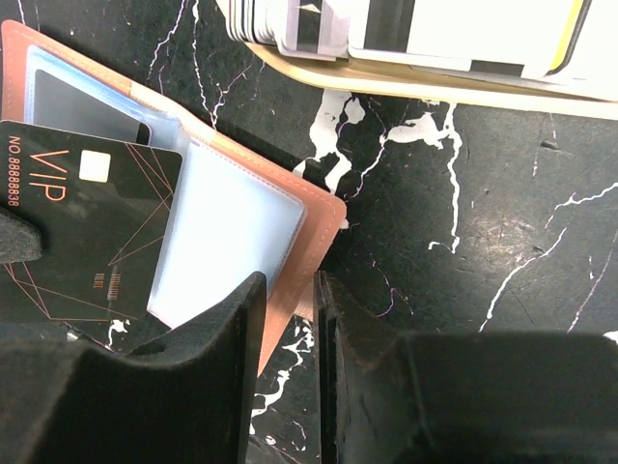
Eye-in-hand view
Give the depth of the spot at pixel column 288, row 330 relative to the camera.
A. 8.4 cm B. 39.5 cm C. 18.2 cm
C
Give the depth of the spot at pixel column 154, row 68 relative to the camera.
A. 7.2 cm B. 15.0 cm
B
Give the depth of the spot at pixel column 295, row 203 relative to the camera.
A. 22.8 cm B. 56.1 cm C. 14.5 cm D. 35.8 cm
C
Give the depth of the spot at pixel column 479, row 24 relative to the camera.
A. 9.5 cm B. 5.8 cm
A
